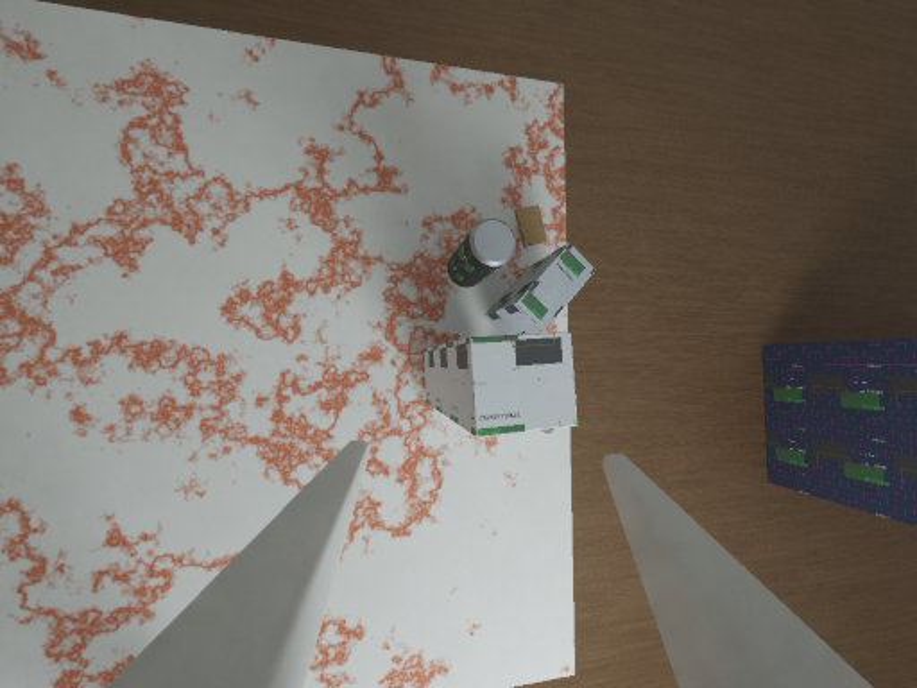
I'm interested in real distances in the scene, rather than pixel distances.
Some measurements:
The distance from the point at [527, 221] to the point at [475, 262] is 18 centimetres.
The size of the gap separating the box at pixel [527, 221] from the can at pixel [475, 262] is 7 centimetres.
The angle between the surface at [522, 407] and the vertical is 90 deg.
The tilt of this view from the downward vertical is 13 deg.
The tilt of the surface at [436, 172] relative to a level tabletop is 0 deg.
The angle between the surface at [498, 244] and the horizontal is 0 deg.
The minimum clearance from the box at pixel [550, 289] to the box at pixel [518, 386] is 3 centimetres.
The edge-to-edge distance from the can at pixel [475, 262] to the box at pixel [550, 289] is 4 centimetres.
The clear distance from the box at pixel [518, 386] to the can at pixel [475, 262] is 8 centimetres.
